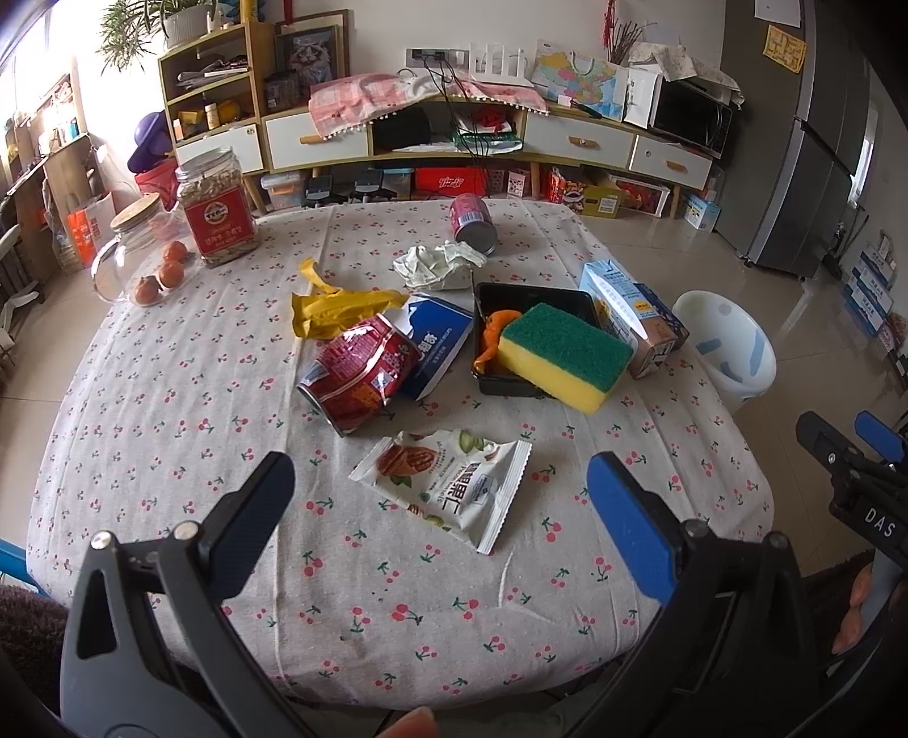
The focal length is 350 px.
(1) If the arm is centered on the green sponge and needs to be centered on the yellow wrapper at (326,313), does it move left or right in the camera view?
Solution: Left
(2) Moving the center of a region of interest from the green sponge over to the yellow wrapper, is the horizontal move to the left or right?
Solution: Left
